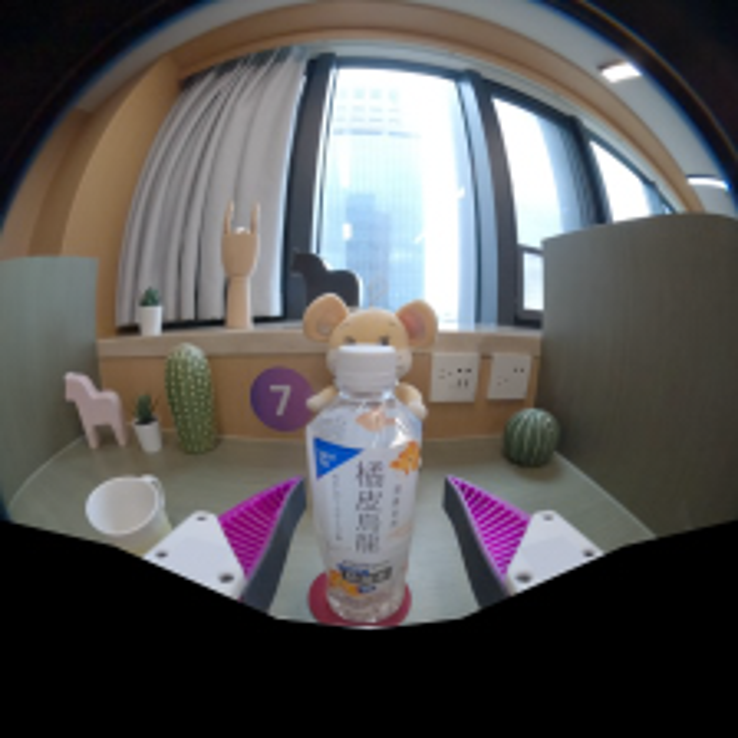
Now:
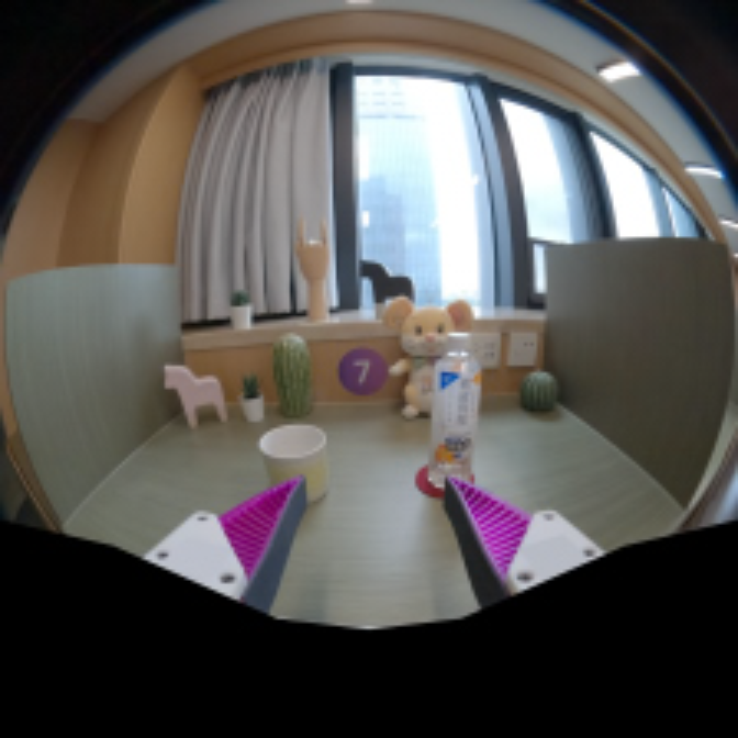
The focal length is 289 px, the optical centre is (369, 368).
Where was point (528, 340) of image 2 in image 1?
[518, 365]
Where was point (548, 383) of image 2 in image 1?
[544, 425]
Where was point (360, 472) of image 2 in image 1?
hidden
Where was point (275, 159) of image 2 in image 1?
[228, 146]
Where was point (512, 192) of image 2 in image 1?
[500, 192]
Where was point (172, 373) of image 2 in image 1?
[72, 384]
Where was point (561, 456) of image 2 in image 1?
hidden
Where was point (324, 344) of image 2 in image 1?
[234, 359]
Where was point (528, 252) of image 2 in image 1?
[518, 261]
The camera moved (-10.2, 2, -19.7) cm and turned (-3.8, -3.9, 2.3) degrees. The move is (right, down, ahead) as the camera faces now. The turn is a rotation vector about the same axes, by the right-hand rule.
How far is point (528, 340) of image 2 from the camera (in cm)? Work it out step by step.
Same point in image 1: (518, 365)
Lens distortion: too large to triangulate
Estimated depth ~ 68.3 cm
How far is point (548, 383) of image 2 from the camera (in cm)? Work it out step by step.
Same point in image 1: (544, 425)
Lens distortion: too large to triangulate
Estimated depth ~ 57.7 cm
